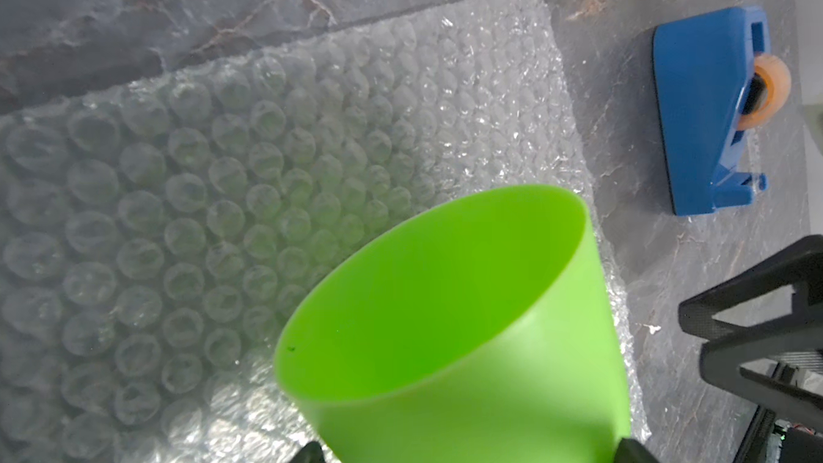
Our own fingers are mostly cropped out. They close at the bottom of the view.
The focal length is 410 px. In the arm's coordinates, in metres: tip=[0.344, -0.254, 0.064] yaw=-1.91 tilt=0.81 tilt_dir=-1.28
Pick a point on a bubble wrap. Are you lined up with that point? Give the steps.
Bubble wrap: at (115, 233)
Where the gripper would land if lowered straight down: (468, 452)
Offset right in the picture ≈ -0.061 m
Offset up in the picture ≈ 0.047 m
Picture right, in the arm's axes = (cos(yaw), sin(yaw)) = (cos(-1.91), sin(-1.91)) = (-0.333, -0.943)
Picture up, in the arm's axes = (-sin(yaw), cos(yaw)) = (0.943, -0.333)
Move = offset right · picture right + offset up · picture up = -0.061 · (-0.333, -0.943) + 0.047 · (0.943, -0.333) = (0.065, 0.042) m
Goal = tip + move = (0.344, -0.254) + (0.065, 0.042) = (0.409, -0.212) m
Distance to move = √(0.065² + 0.042²) = 0.077 m
Lined up (within 0.02 m)? 0.077 ≥ 0.02, so no
